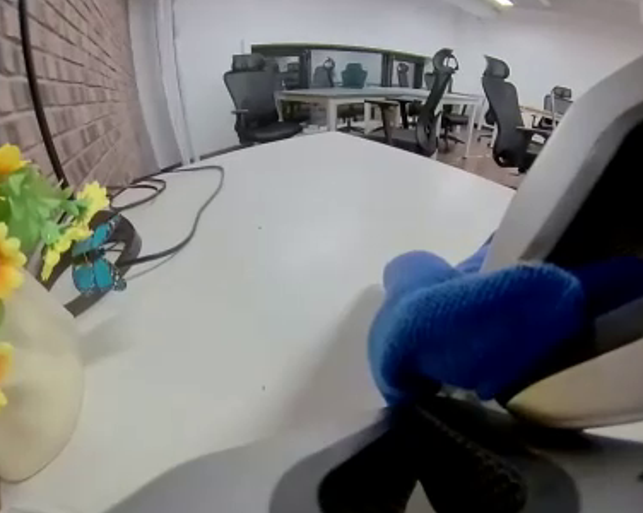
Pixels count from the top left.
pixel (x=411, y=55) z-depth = 352.5 cm
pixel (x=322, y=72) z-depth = 341.9 cm
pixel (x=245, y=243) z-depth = 24.8 cm
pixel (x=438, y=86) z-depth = 152.8 cm
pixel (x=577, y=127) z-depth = 5.6 cm
